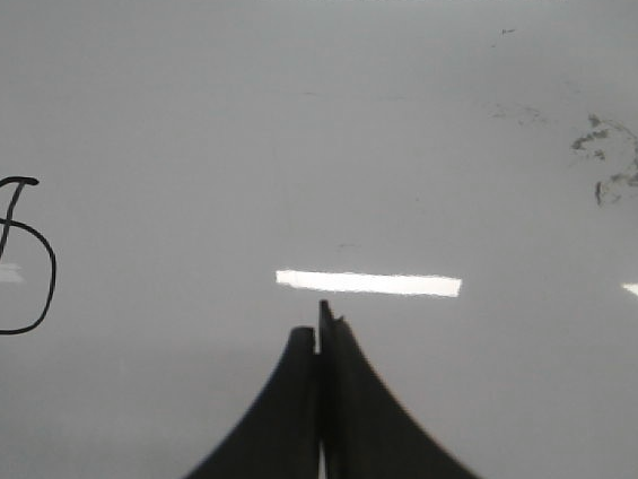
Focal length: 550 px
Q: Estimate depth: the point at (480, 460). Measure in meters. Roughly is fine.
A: 0.32m.
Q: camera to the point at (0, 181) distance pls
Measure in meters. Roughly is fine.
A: 0.35m.
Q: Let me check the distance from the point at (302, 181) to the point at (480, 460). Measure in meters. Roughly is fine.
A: 0.19m.
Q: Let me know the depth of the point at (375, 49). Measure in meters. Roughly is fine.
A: 0.35m.
